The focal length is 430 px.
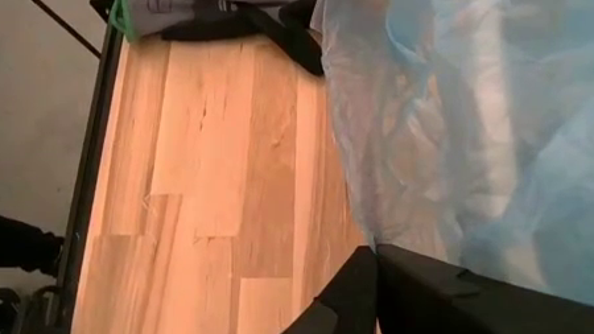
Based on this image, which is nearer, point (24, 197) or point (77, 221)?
point (77, 221)

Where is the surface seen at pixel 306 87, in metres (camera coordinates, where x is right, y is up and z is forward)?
(0.010, 0.075, 0.410)

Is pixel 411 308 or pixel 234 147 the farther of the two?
pixel 234 147

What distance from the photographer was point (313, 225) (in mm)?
361

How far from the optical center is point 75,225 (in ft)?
1.294

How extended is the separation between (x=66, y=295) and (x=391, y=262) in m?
0.365

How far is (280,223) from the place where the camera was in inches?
14.41

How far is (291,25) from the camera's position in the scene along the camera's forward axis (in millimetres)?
406

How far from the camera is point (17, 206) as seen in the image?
1.358 metres

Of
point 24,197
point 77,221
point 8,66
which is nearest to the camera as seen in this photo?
point 77,221

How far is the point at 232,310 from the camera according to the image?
0.346m

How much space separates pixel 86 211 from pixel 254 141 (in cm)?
16.2

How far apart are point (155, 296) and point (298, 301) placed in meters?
0.121

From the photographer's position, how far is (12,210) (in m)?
1.356

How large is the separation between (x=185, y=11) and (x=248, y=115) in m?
0.121

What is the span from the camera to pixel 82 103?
145.5cm

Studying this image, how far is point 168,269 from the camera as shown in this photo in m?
0.366

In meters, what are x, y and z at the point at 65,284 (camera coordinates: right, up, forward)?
(-0.196, -0.101, 0.375)

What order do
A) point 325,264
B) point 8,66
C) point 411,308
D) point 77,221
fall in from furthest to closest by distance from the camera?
point 8,66 → point 77,221 → point 325,264 → point 411,308

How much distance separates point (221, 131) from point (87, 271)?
0.166 m

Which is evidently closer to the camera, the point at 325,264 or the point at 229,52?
the point at 325,264

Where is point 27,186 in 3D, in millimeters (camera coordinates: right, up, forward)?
(-825, -63, 1377)
